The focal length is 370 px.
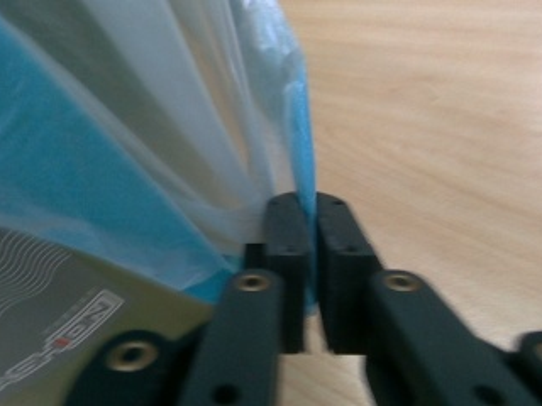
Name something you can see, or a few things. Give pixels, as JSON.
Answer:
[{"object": "bucket wall", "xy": [16, 313]}]

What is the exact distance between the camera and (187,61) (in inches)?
5.94

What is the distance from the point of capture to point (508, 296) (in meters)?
0.156

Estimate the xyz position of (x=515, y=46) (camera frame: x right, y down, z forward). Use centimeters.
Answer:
(17.2, -11.0, 25.5)

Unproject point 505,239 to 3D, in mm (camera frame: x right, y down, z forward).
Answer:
(110, 17, 172)

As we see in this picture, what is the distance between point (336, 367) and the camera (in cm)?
15.5

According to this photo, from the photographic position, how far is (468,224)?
7.12 inches

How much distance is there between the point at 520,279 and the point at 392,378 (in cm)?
13.2

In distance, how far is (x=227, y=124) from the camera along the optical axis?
0.502 feet

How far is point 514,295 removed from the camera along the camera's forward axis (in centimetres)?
15.5

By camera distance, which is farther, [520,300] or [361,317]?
[520,300]

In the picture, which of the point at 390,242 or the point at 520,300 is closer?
the point at 520,300

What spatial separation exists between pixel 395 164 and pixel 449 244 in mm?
59

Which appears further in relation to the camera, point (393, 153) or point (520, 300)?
point (393, 153)

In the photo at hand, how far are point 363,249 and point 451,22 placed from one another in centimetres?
29.0

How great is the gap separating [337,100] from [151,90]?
0.155 metres

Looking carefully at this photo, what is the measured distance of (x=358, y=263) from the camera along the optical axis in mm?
77

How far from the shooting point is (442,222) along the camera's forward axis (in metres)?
0.185
